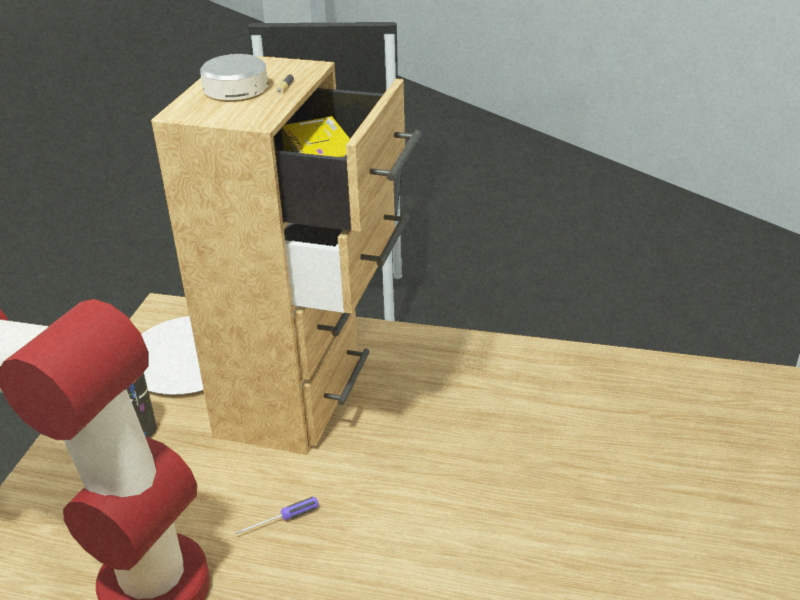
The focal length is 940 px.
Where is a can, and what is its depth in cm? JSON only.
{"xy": [234, 77], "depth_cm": 118.8}
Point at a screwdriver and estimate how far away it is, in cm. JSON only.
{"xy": [292, 511], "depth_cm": 131.9}
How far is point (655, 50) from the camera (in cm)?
340.3
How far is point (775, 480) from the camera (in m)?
1.365
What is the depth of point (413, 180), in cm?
366.5
